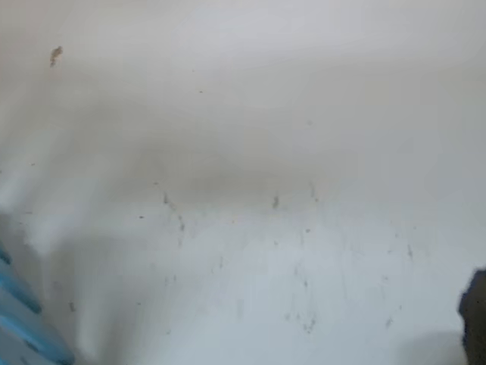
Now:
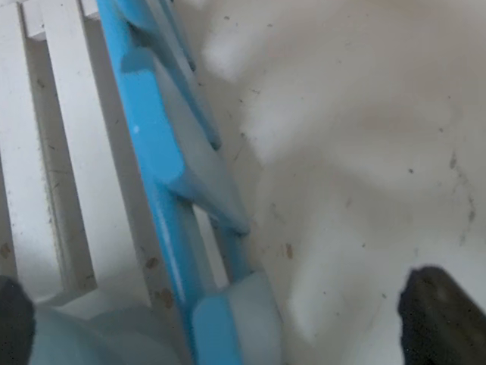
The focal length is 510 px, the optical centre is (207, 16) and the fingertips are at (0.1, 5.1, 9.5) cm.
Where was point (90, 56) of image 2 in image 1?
out of view
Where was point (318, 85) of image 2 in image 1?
[74, 190]
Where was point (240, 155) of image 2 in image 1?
[26, 260]
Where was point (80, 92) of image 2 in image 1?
out of view
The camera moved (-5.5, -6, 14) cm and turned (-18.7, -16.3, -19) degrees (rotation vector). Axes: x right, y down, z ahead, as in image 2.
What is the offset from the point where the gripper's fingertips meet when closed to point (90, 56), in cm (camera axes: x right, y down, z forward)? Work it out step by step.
Same point in image 1: out of view, so can't triangulate
Estimated depth ≈ 26.1 cm
Right of the camera = (x - centre x) × depth / focal length = (90 - 207) × 26.1 / 510 = -6.0 cm
Down from the camera = (y - centre y) × depth / focal length = (56 - 16) × 26.1 / 510 = 2.0 cm
Offset = (right, down, depth) - fingertips = (-6.0, 2.0, 26.1) - (0.1, 5.1, 9.5) = (-6.1, -3.1, 16.6) cm
Would closing now pinch that exact spot? no
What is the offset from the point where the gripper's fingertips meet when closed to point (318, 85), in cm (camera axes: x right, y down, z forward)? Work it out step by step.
Same point in image 1: (74, 190)
Lens distortion: small
Corrected for the turn = (74, 190) rotated by (18.7, 16.3, 19) degrees = (205, -9)
Shift in x = 205 - 318 = -113 px
Pixels from centre = 205 - 207 = -2 px
Depth = (focal length × move right - pixels from centre × move ahead) / shift = (510 × (-5.5) - (-2) × 14) / (-113) = (-2805 - (-28)) / (-113) = -2777 / (-113) = 24.6 cm
Right of the camera ≈ 5.3 cm
Down from the camera ≈ 3.1 cm
Offset = (right, down, depth) - fingertips = (5.3, 3.1, 24.6) - (0.1, 5.1, 9.5) = (5.2, -2.0, 15.1) cm
Would closing now pinch that exact spot? no
